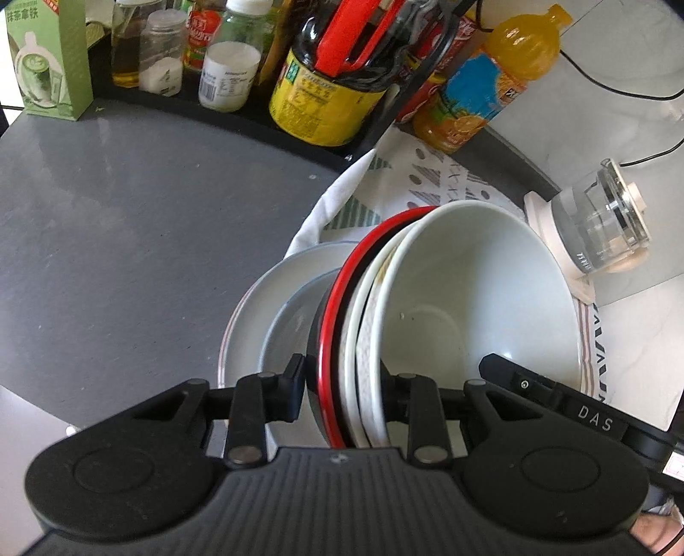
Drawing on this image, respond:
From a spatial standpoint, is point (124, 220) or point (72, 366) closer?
point (72, 366)

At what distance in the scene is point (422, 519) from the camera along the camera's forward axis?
42 millimetres

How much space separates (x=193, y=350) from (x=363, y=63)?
0.851 feet

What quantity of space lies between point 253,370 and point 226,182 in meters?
0.173

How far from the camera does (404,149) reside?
368 mm

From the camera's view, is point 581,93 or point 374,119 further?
point 581,93

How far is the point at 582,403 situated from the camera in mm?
115

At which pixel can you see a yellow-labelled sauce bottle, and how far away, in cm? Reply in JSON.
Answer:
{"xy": [325, 107], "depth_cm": 24.1}

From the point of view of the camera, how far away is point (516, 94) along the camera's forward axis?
292mm

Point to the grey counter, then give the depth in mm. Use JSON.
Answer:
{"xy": [128, 223], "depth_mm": 215}

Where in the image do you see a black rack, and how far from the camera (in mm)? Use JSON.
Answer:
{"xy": [257, 124], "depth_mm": 269}

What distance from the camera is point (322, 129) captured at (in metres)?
0.265

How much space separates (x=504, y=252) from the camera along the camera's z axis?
16.1cm

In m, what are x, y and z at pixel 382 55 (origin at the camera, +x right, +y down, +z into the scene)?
(0.035, -0.187, 0.210)

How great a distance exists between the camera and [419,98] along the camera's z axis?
34.7 cm

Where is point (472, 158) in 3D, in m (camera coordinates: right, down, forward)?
(0.203, -0.193, 0.431)

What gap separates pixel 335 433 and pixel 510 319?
134mm

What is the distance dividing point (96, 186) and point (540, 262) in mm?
336

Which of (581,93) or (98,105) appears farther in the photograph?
(581,93)

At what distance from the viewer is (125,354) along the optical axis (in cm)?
18.7
